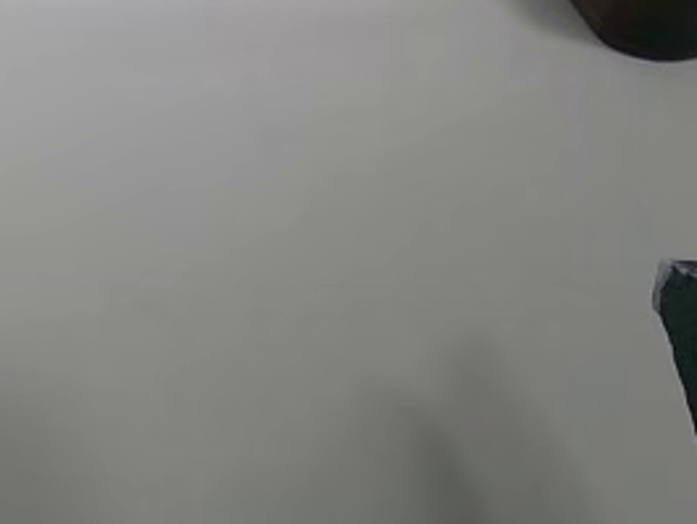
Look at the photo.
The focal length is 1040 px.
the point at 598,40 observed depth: 8.0 in
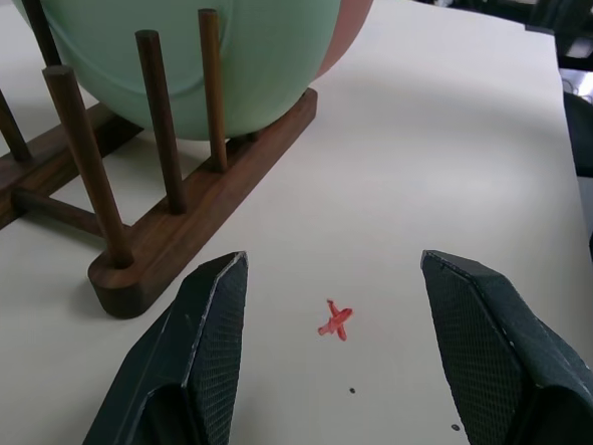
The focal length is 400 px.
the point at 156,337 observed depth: 2.6 in
